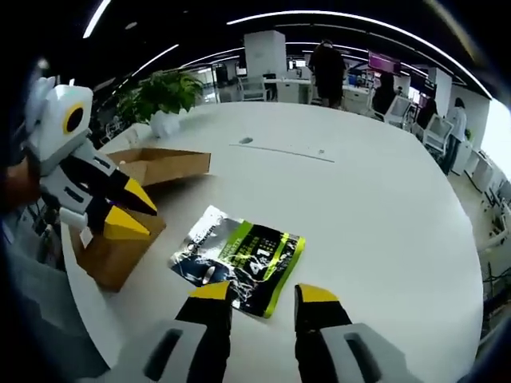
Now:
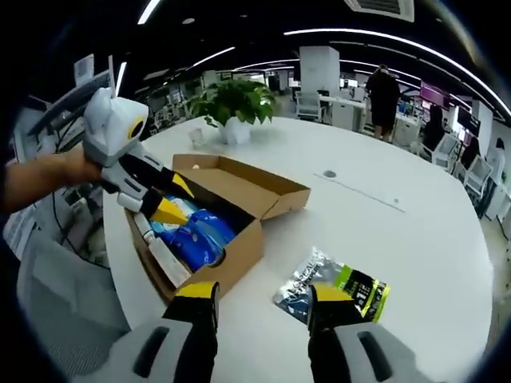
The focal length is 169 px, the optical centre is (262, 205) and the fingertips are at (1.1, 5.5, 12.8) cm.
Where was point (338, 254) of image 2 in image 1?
[238, 211]
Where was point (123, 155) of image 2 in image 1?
[65, 159]
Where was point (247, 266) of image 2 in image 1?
[152, 239]
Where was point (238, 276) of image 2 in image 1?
[142, 251]
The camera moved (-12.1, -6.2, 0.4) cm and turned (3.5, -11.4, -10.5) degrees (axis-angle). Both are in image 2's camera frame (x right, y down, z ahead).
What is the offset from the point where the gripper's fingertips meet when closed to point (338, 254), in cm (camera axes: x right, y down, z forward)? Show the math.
In image 1: (238, 211)
Lens distortion: too large to triangulate
Depth by eye ~ 26.7 cm
Right of the camera ~ 13.4 cm
Down from the camera ~ 8.6 cm
Offset = (right, down, depth) - fingertips = (13.4, 8.6, 26.7) - (1.1, 5.5, 12.8) = (12.3, 3.1, 13.9) cm
Between the fingers? no
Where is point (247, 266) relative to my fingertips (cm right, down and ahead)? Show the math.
In image 1: (152, 239)
Lens distortion: too large to triangulate
Depth by eye ~ 24.8 cm
Right of the camera ~ -2.3 cm
Down from the camera ~ 9.4 cm
Offset = (right, down, depth) - fingertips = (-2.3, 9.4, 24.8) - (1.1, 5.5, 12.8) = (-3.4, 3.9, 12.0) cm
Between the fingers? no
